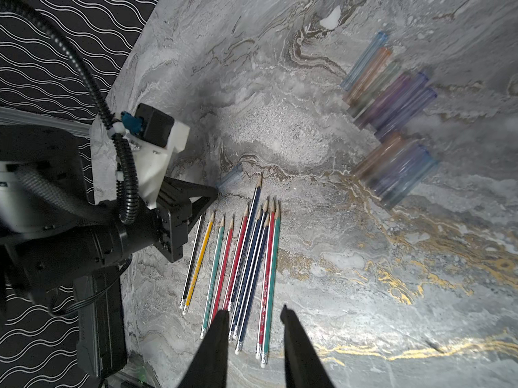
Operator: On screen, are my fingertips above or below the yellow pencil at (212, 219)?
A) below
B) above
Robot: A
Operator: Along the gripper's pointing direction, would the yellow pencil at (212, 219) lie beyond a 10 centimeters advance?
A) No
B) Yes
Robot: B
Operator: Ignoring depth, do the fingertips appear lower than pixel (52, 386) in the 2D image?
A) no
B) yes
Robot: A
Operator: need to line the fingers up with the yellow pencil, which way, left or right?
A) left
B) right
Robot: A
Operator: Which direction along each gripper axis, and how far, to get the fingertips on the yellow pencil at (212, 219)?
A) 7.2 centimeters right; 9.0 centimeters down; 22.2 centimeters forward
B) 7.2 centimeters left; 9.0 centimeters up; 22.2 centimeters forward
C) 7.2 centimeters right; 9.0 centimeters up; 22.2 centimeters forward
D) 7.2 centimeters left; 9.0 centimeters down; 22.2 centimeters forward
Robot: D
